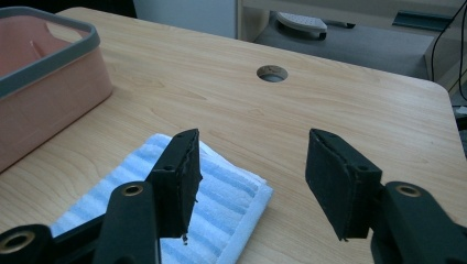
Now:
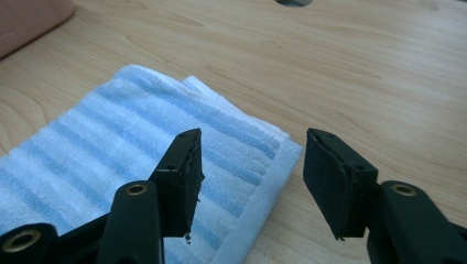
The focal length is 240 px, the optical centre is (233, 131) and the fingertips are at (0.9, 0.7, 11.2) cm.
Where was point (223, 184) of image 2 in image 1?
[222, 214]
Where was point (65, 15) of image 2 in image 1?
[106, 94]
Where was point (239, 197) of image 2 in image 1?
[232, 222]
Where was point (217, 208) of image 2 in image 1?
[218, 231]
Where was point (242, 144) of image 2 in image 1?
[234, 188]
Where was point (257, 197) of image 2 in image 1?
[243, 222]
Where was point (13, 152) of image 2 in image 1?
[85, 196]
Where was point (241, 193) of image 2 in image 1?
[234, 219]
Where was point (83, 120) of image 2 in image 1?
[127, 174]
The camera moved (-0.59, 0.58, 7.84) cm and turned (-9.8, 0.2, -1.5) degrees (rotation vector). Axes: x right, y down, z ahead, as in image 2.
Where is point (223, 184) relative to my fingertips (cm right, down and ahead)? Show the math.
In image 1: (222, 214)
Lens distortion: small
Corrected for the turn = (222, 214) rotated by (9.8, -0.2, 1.5) degrees = (220, 170)
Disparity in y = 170 − 184 = -14 px
Pixels from centre = 170 − 131 = 39 px
Depth = (focal length × move down − pixels from centre × move ahead) ÷ disparity = (240 × 0.58 − 39 × 7.84) ÷ (-14) = (139.2 − 305.76) ÷ (-14) = -166.56 ÷ (-14) = 11.9 cm
Right of the camera = (x − centre x) × depth ÷ focal length = (223 − 233) × 11.9 ÷ 240 = -0.5 cm
Down from the camera = (y − centre y) × depth ÷ focal length = (184 − 131) × 11.9 ÷ 240 = 2.6 cm
Offset = (right, down, depth) − fingertips = (-0.5, 2.6, 11.9) − (0.9, 0.7, 11.2) = (-1.4, 1.9, 0.7) cm
Is that point where the fingertips would close? no
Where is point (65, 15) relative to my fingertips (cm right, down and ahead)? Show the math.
In image 1: (106, 94)
Lens distortion: small
Corrected for the turn = (106, 94) rotated by (9.8, -0.2, 1.5) degrees = (101, 47)
Disparity in x = 101 − 65 = 36 px
Pixels from centre = 101 − 233 = -132 px
Depth = (focal length × move right − pixels from centre × move ahead) ÷ disparity = (240 × (-0.59) − (-132) × 7.84) ÷ 36 = (-141.6 − (-1034.88)) ÷ 36 = 893.28 ÷ 36 = 24.8 cm
Right of the camera ≈ -17.5 cm
Down from the camera ≈ -12.1 cm
Offset = (right, down, depth) − fingertips = (-17.5, -12.1, 24.8) − (0.9, 0.7, 11.2) = (-18.4, -12.8, 13.6) cm
Is that point where the fingertips would close? no
